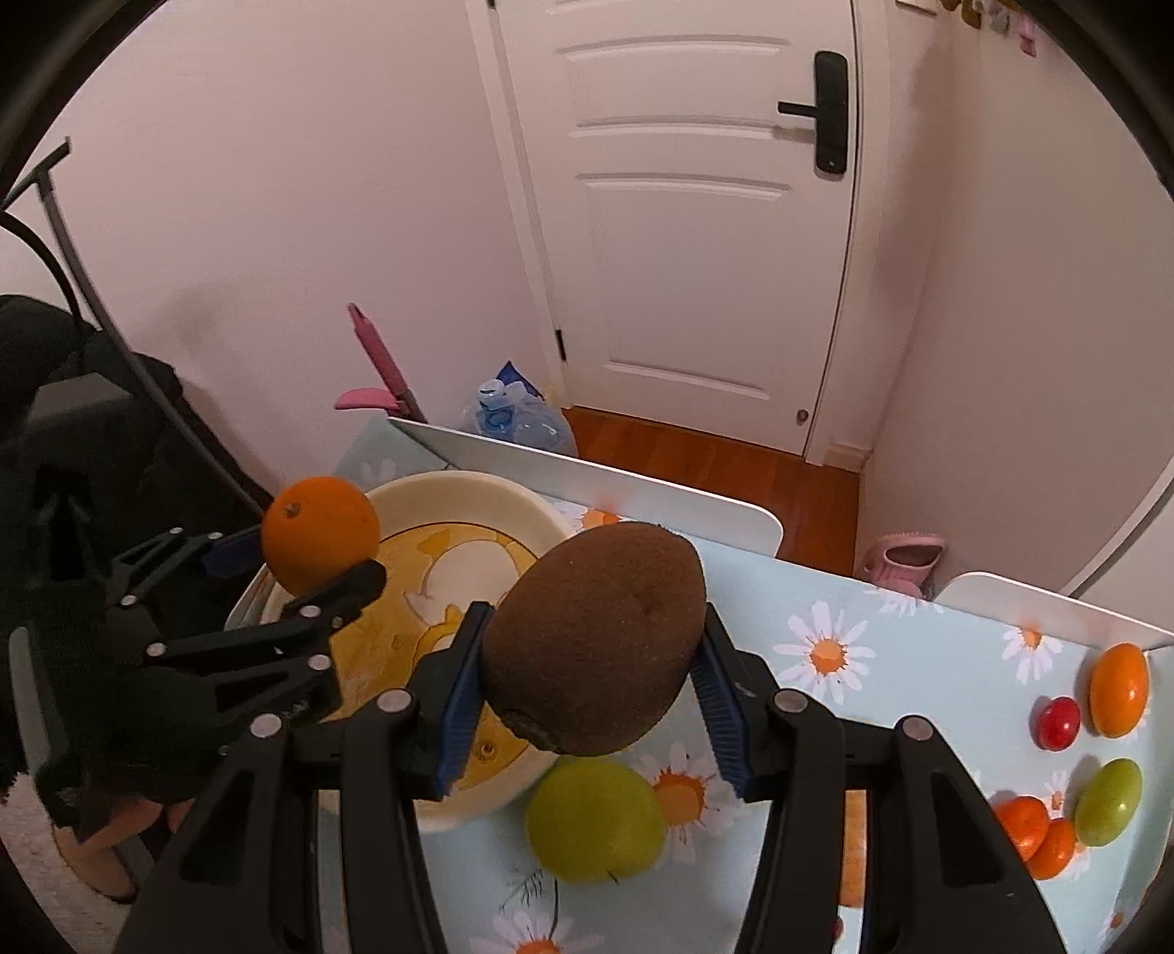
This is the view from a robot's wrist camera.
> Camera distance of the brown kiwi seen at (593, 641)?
3.5 in
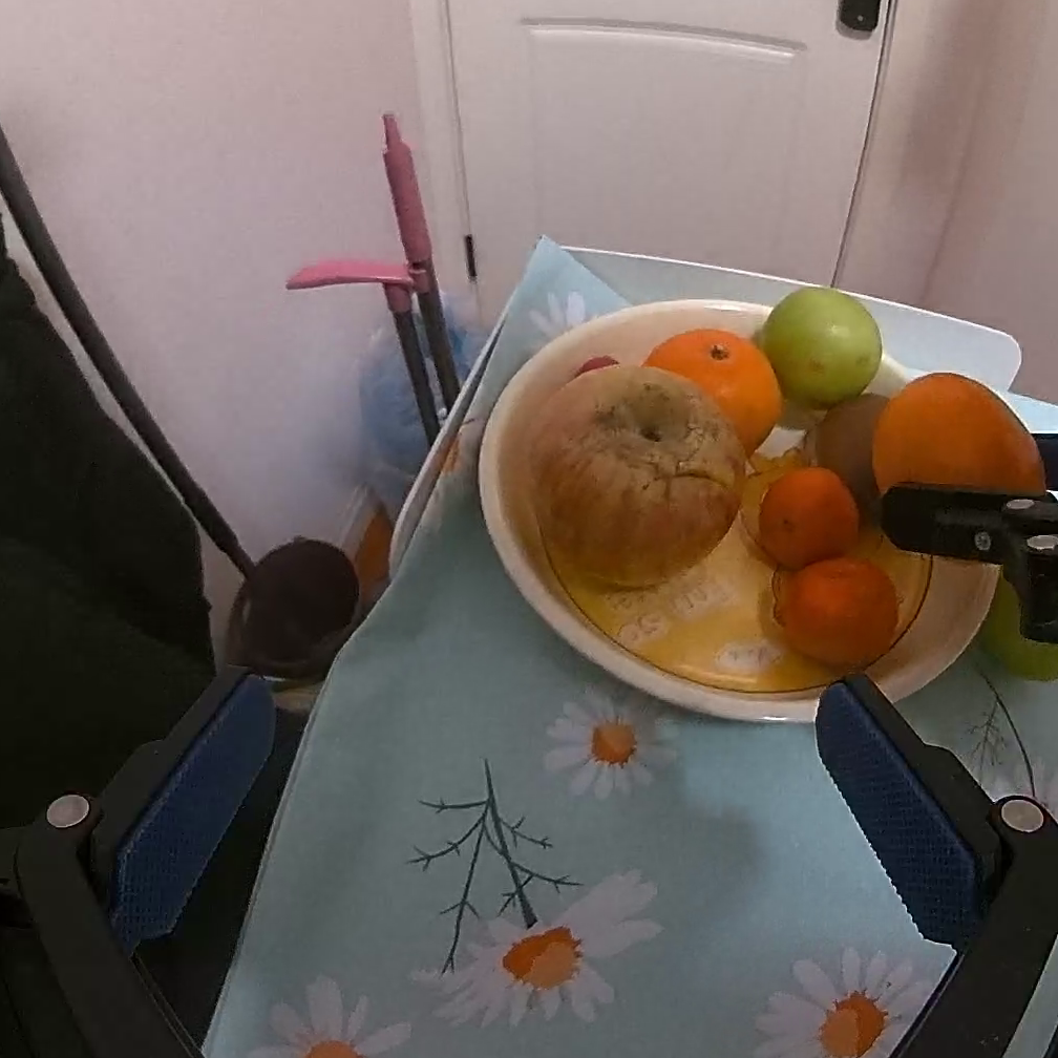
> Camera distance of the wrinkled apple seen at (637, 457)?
7.1 in
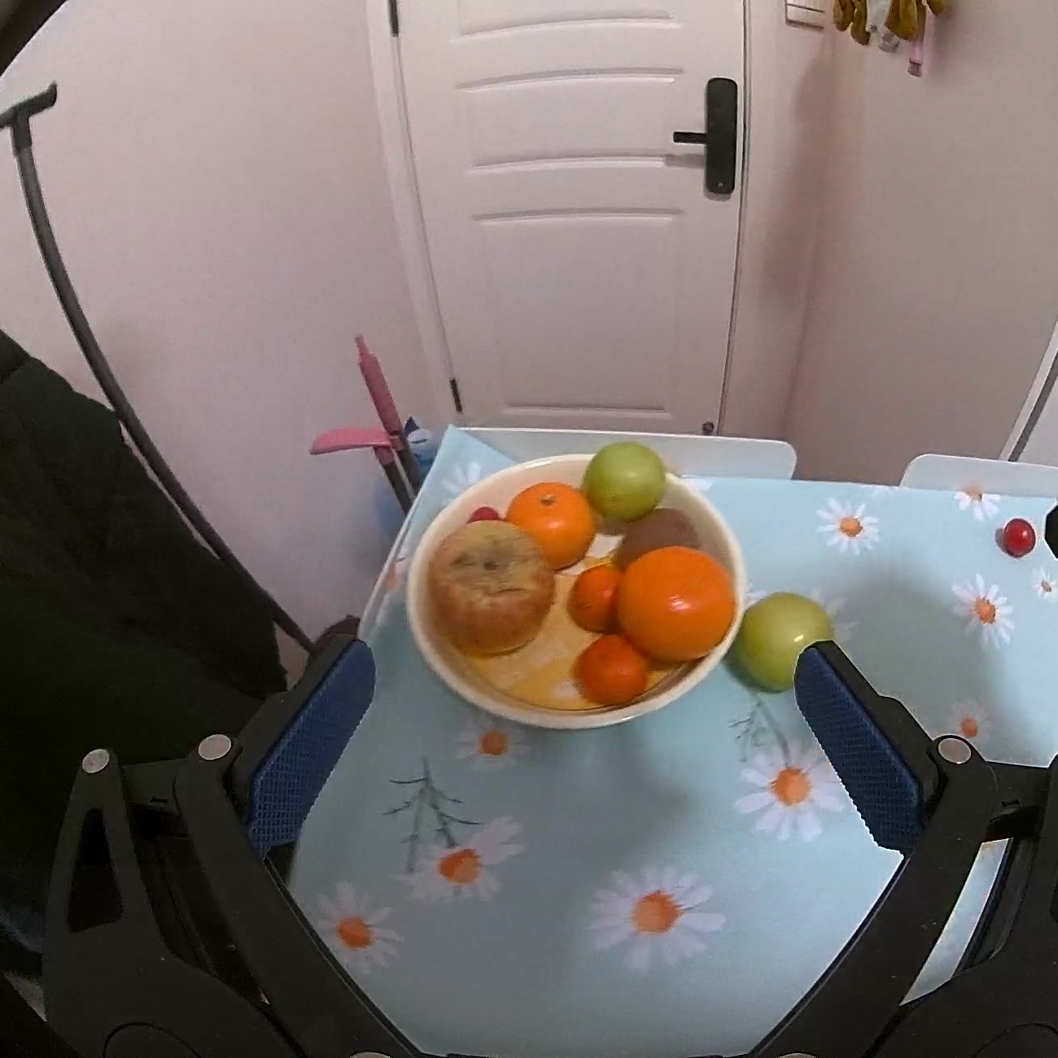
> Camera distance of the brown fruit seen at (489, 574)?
9.7 in
